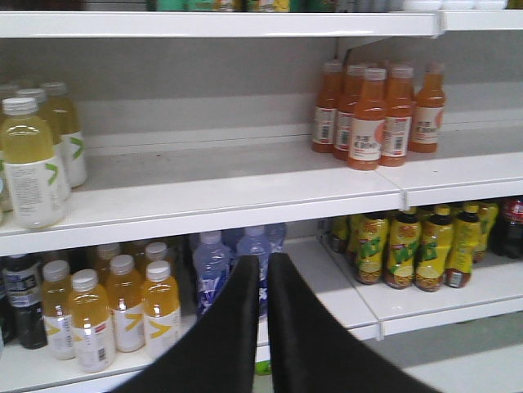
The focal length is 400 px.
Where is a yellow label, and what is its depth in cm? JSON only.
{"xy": [467, 232], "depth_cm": 89.9}
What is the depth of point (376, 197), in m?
0.744
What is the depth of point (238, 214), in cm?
67.3
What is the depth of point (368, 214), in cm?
92.2
